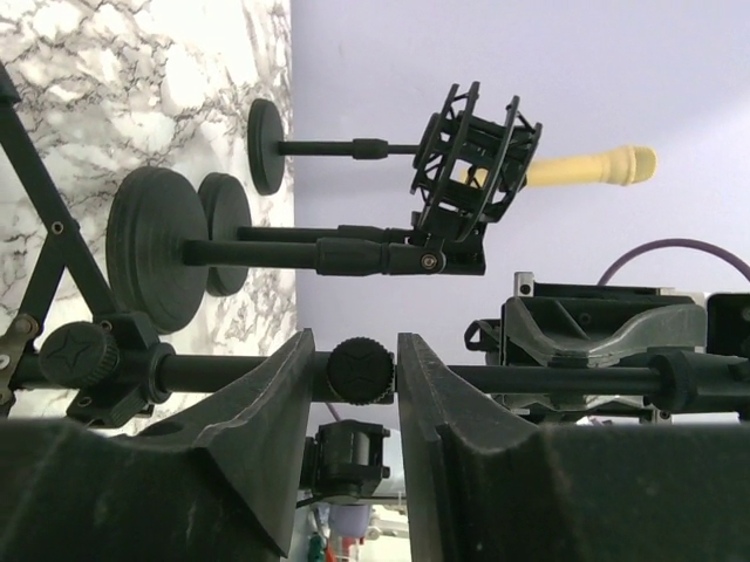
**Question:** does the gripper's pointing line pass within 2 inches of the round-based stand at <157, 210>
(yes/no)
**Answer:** No

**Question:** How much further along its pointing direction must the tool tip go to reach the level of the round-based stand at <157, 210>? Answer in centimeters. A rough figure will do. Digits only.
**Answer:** 13

